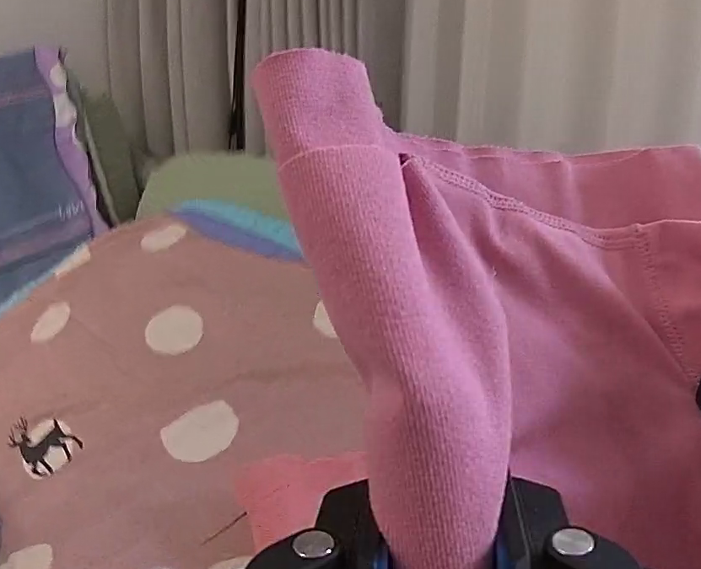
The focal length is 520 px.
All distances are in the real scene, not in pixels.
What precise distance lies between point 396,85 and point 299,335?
1.796 feet

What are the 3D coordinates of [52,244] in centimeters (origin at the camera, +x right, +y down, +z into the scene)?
(-58.3, -8.2, 89.0)

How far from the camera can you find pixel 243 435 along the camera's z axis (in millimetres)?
406

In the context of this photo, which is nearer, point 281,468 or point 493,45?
point 281,468

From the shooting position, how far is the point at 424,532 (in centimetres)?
7.9

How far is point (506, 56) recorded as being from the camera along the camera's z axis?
0.77 metres

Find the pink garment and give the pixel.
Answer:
(536, 304)

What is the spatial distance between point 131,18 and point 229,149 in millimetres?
503

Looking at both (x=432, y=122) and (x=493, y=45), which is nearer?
(x=493, y=45)

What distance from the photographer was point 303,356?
0.49m

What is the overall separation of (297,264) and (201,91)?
671 millimetres

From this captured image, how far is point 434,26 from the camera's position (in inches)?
31.21

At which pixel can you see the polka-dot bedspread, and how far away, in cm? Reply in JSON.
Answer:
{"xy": [115, 372], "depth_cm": 50.2}

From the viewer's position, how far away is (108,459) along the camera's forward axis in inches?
15.72

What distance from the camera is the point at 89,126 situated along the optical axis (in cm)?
101.8

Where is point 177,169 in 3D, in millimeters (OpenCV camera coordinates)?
(-349, -228, 981)

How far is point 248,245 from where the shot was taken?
2.243 feet

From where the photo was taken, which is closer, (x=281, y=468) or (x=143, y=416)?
(x=281, y=468)

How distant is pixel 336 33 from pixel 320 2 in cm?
7.2
